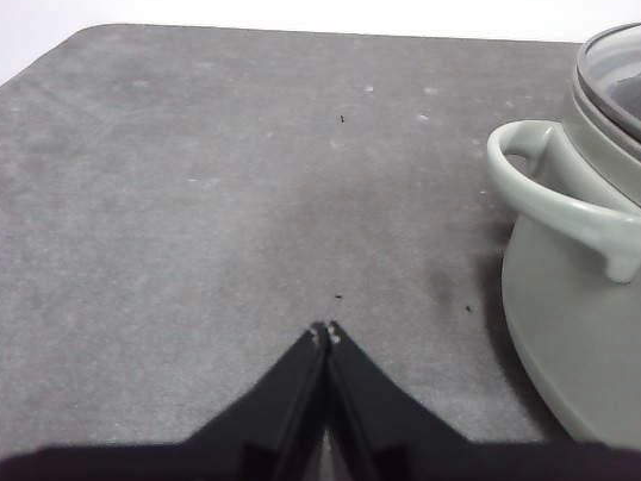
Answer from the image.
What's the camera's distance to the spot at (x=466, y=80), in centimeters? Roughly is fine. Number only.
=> 60
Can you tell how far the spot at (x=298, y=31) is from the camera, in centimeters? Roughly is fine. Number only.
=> 73
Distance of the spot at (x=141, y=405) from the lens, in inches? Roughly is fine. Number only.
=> 10
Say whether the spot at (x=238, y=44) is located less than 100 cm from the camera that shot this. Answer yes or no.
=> Yes.
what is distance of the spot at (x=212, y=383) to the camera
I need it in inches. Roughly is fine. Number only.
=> 10
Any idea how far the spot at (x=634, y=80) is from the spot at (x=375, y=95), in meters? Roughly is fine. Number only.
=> 0.32
